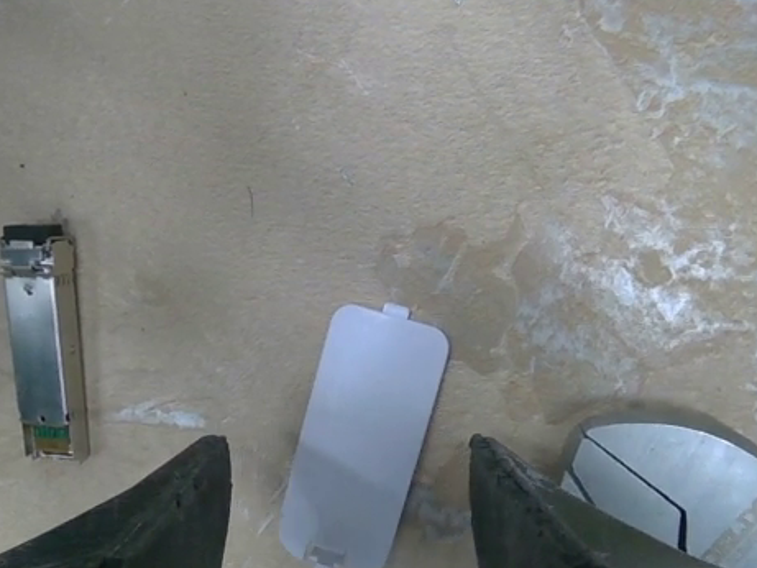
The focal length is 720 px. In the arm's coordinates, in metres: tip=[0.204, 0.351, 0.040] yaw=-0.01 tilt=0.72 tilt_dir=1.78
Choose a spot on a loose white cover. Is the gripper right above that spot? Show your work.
Loose white cover: pixel (367, 435)
Where the gripper would land: (363, 434)
Gap right in the image ~ 0.001 m
Gap up in the image ~ 0.000 m
Image right, in the arm's axes = (cos(yaw), sin(yaw)) = (cos(-0.01), sin(-0.01)) = (1.000, -0.010)
Image up, in the arm's axes = (-sin(yaw), cos(yaw)) = (0.010, 1.000)
Move = gap right * image right + gap up * image up = 0.001 * (1.000, -0.010) + 0.000 * (0.010, 1.000) = (0.001, 0.000) m
Goal = tip + move = (0.204, 0.351) + (0.001, 0.000) = (0.205, 0.351) m
Distance to move = sqrt(0.001**2 + 0.000**2) = 0.001 m
Lined up (within 0.02 m)? 0.001 < 0.02, so yes
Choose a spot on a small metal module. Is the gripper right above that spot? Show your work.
Small metal module: pixel (41, 340)
Where the gripper would land: (363, 434)
Gap right in the image ~ -0.076 m
Gap up in the image ~ 0.021 m
Image right, in the arm's axes = (cos(yaw), sin(yaw)) = (cos(-0.01), sin(-0.01)) = (1.000, -0.010)
Image up, in the arm's axes = (-sin(yaw), cos(yaw)) = (0.010, 1.000)
Move = gap right * image right + gap up * image up = -0.076 * (1.000, -0.010) + 0.021 * (0.010, 1.000) = (-0.076, 0.022) m
Goal = tip + move = (0.204, 0.351) + (-0.076, 0.022) = (0.128, 0.373) m
Distance to move = sqrt((-0.076)**2 + 0.022**2) = 0.079 m
Lined up (within 0.02 m)? 0.079 >= 0.02, so no
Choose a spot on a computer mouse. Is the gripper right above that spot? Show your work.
Computer mouse: pixel (683, 493)
Where the gripper would land: (363, 434)
Gap right in the image ~ 0.068 m
Gap up in the image ~ -0.006 m
Image right, in the arm's axes = (cos(yaw), sin(yaw)) = (cos(-0.01), sin(-0.01)) = (1.000, -0.010)
Image up, in the arm's axes = (-sin(yaw), cos(yaw)) = (0.010, 1.000)
Move = gap right * image right + gap up * image up = 0.068 * (1.000, -0.010) + (-0.006) * (0.010, 1.000) = (0.068, -0.007) m
Goal = tip + move = (0.204, 0.351) + (0.068, -0.007) = (0.272, 0.344) m
Distance to move = sqrt(0.068**2 + (-0.007)**2) = 0.068 m
Lined up (within 0.02 m)? 0.068 >= 0.02, so no
